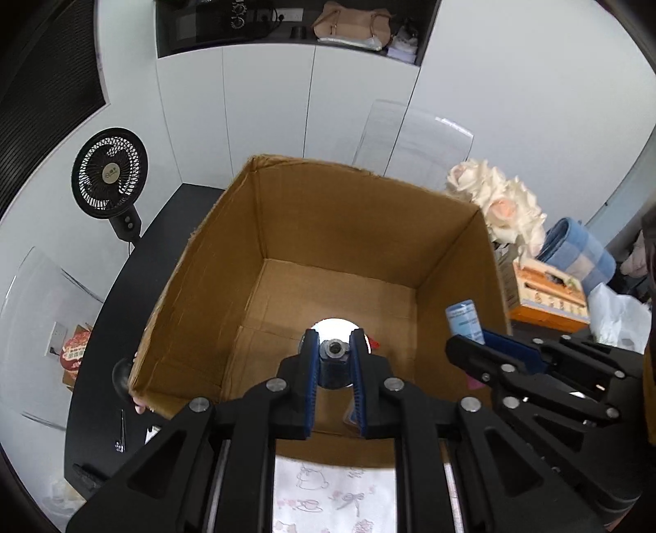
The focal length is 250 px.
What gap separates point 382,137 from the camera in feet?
3.31

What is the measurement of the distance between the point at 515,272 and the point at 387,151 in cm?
86.3

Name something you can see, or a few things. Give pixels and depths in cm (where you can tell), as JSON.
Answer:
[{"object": "shiny round disc", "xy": [333, 324], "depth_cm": 12.8}, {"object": "patterned white cloth", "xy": [333, 495]}, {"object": "blue rolled cloth", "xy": [577, 250]}, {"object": "black fan", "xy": [109, 171]}, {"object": "bottle", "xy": [461, 320], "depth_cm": 13.7}, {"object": "orange tissue box", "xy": [545, 295], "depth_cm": 41.3}]

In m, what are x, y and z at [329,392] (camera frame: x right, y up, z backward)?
(-0.007, -0.173, -0.329)

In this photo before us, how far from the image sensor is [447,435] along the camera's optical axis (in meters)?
0.06

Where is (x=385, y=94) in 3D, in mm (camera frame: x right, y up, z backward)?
(211, 730, -840)

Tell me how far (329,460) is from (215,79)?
1.34m

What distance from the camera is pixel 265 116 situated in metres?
1.00

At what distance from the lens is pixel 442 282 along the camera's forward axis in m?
0.34

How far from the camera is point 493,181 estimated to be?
302mm

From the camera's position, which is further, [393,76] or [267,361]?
[393,76]

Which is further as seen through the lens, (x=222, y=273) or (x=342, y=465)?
(x=222, y=273)

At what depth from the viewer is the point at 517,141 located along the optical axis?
0.83 meters

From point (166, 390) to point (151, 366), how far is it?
4.0cm

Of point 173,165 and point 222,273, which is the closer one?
point 222,273

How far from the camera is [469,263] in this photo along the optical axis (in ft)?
0.90

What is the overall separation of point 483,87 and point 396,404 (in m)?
1.17

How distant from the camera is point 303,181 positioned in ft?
0.93
